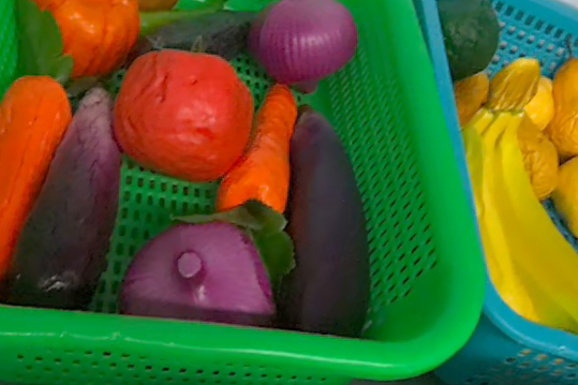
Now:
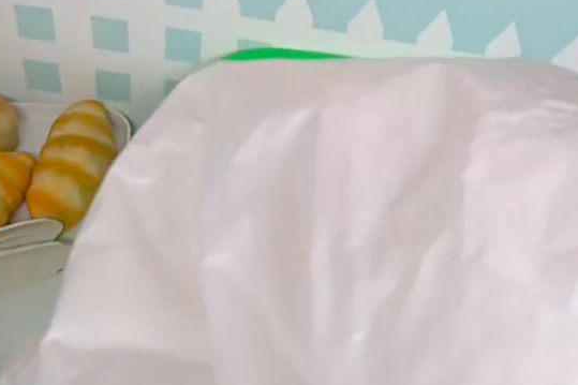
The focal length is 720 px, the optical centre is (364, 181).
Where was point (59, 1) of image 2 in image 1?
out of view
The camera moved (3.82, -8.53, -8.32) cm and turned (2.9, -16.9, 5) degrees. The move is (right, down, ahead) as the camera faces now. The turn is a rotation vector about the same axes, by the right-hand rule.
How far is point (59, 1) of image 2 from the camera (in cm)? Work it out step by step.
In image 1: out of view, so can't triangulate
Estimated depth ≈ 58.4 cm
